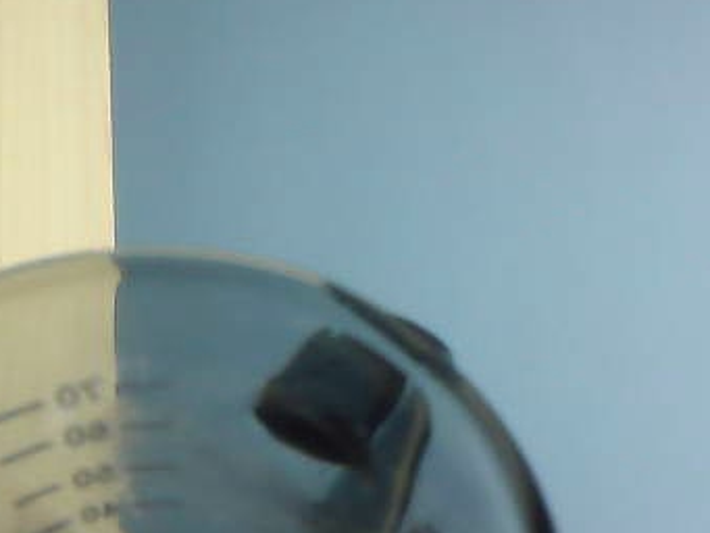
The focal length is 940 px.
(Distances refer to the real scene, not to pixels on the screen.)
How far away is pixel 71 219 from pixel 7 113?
3.50 inches

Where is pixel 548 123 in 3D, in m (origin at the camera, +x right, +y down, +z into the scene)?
(0.334, -0.248, 1.663)

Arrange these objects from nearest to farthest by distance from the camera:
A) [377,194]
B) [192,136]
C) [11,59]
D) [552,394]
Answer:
[11,59]
[552,394]
[377,194]
[192,136]

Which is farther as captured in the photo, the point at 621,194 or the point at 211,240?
the point at 211,240

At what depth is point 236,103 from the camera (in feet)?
6.17

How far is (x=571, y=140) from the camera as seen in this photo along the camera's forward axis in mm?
1642

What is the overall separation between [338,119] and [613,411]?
0.71 metres

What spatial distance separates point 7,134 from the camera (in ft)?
1.79

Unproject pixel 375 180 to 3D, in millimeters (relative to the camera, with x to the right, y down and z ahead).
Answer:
(39, -160, 1755)

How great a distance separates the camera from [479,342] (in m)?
1.64

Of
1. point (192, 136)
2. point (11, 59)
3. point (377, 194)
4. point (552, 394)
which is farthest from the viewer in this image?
point (192, 136)

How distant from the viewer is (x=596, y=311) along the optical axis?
1576 millimetres

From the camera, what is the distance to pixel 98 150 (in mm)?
660

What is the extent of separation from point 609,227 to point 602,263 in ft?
0.20

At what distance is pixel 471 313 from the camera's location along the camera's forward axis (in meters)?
1.65

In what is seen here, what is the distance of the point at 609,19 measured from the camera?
1.66 m

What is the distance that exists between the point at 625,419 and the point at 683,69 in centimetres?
57.5

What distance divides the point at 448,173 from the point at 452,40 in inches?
10.20

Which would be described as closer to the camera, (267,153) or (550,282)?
(550,282)

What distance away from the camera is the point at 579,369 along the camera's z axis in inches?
61.83

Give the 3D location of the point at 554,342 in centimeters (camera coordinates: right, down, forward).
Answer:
(32.1, 12.1, 159.1)

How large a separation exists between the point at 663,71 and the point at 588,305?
0.41 m

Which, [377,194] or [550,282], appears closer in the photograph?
[550,282]
